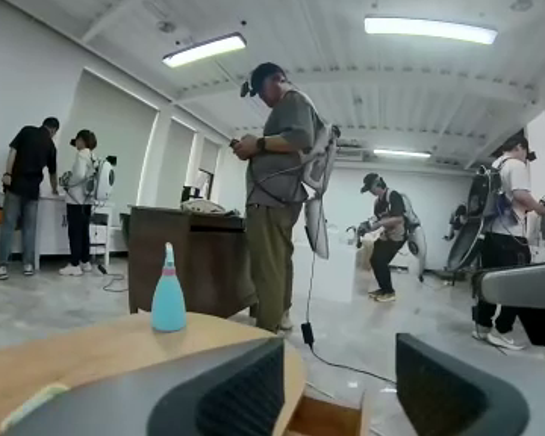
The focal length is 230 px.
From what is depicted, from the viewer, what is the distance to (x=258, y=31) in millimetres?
2273

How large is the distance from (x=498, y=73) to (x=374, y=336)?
129.24 inches

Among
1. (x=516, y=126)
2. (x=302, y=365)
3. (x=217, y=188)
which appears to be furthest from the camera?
(x=217, y=188)

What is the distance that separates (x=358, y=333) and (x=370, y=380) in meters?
0.57

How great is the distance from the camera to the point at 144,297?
1185 mm

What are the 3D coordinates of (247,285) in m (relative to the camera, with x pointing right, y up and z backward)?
(-0.183, -0.463, -1.579)

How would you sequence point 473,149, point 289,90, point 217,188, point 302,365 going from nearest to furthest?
point 302,365 → point 289,90 → point 473,149 → point 217,188

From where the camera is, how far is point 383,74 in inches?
94.95

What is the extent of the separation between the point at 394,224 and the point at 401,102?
86.01 inches

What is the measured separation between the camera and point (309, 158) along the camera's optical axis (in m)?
1.19

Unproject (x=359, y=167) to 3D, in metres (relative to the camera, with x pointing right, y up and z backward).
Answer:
(1.828, 1.124, -4.597)

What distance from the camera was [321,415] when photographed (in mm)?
332

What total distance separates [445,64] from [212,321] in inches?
128.96

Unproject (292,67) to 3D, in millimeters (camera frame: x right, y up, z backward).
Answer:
(180, 2054, -2835)

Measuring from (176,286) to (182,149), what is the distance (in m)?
4.58

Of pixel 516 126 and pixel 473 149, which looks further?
pixel 473 149

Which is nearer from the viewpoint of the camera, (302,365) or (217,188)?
(302,365)

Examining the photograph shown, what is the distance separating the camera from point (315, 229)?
4.288ft

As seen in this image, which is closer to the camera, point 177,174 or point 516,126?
point 516,126

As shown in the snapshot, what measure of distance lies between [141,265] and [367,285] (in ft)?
9.27

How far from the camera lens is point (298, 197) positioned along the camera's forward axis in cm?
118.2

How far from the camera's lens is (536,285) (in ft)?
0.28

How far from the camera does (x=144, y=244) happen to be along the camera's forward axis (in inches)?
46.77
